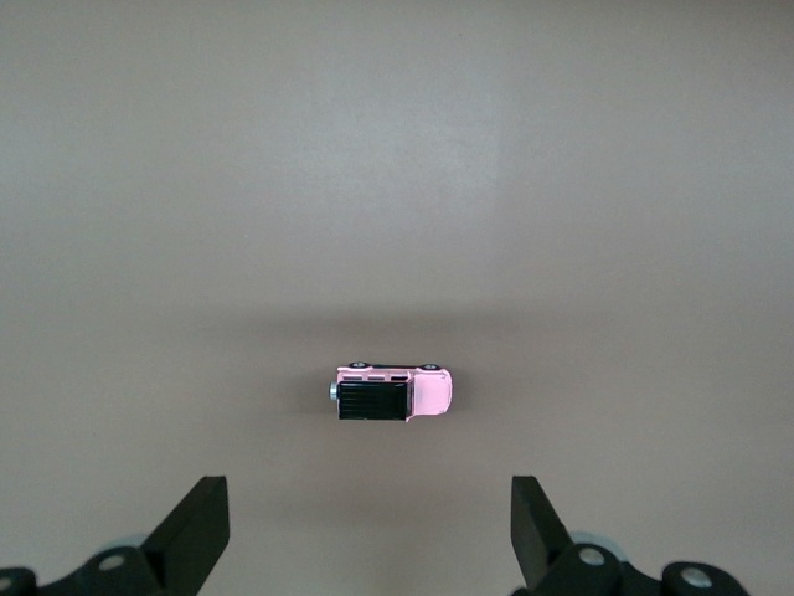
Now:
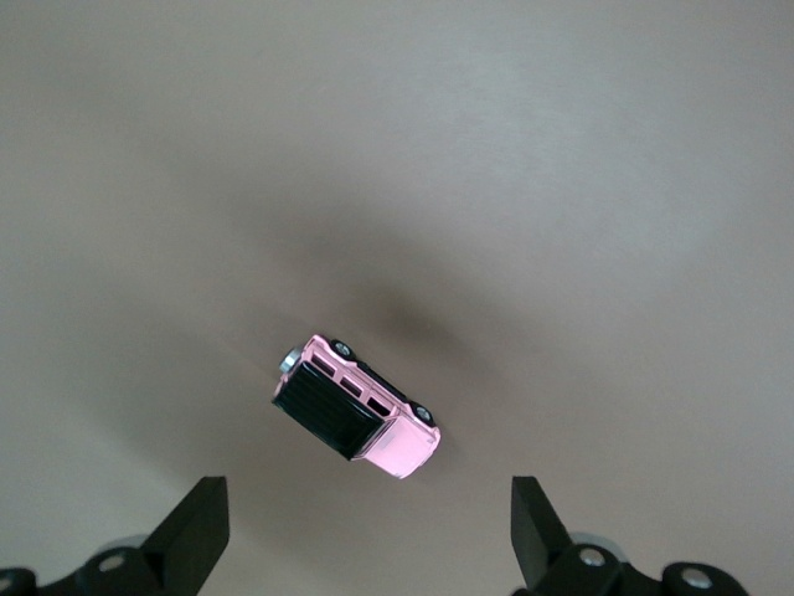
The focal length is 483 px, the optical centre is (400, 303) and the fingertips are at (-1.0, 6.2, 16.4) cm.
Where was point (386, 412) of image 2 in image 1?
[405, 378]
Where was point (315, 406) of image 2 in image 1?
[364, 402]
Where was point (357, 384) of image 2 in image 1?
[379, 374]
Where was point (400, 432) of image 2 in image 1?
[422, 384]
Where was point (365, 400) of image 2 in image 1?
[388, 379]
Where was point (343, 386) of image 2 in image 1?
[371, 380]
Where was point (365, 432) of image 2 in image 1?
[401, 397]
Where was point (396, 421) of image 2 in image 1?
[415, 379]
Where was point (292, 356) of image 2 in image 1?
[333, 387]
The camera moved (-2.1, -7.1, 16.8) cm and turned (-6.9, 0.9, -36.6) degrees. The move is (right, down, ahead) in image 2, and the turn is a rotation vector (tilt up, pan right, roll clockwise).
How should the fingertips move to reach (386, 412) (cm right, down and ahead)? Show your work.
Same point in image 1: (405, 378)
Lens distortion: small
With the camera's turn undone = (405, 378) rotated by (6.9, -0.9, 36.6) degrees = (371, 309)
Parallax in y = 309 - 412 = -103 px
Pixels from centre = 309 - 303 = 6 px
Depth = (focal length × move down - pixels from centre × move ahead) / parallax = (483 × (-7.1) - 6 × 16.8) / (-103) = (-3429.3 - 100.8) / (-103) = -3530.1 / (-103) = 34.3 cm
Right of the camera = (x - centre x) × depth / focal length = (386 - 400) × 34.3 / 483 = -1.0 cm
Down from the camera = (y - centre y) × depth / focal length = (412 - 303) × 34.3 / 483 = 7.7 cm
Offset = (right, down, depth) - fingertips = (-1.0, 7.7, 34.3) - (-1.0, 6.2, 16.4) = (0.0, 1.5, 17.9) cm
Would closing now pinch that exact spot? no
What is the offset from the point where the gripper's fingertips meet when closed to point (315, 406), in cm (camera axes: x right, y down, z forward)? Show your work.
Same point in image 1: (364, 402)
Lens distortion: small
With the camera's turn undone = (364, 402) rotated by (6.9, -0.9, 36.6) degrees = (324, 304)
Parallax in y = 304 - 406 = -102 px
Pixels from centre = 304 - 303 = 1 px
Depth = (focal length × move down - pixels from centre × move ahead) / parallax = (483 × (-7.1) - 1 × 16.8) / (-102) = (-3429.3 - 16.8) / (-102) = -3446.1 / (-102) = 33.8 cm
Right of the camera = (x - centre x) × depth / focal length = (315 - 400) × 33.8 / 483 = -5.9 cm
Down from the camera = (y - centre y) × depth / focal length = (406 - 303) × 33.8 / 483 = 7.2 cm
Offset = (right, down, depth) - fingertips = (-5.9, 7.2, 33.8) - (-1.0, 6.2, 16.4) = (-4.9, 1.0, 17.4) cm
Would closing now pinch that exact spot? no
